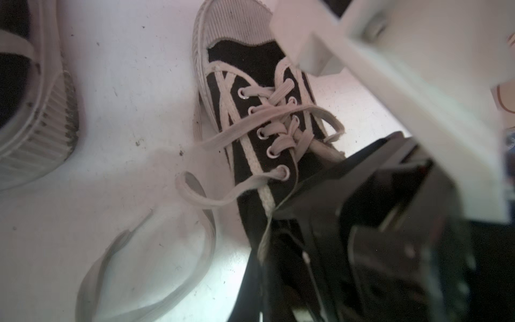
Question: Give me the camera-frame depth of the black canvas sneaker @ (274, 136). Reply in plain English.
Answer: As far as I can tell, the black canvas sneaker @ (274, 136) is 11.4 centimetres from the camera.

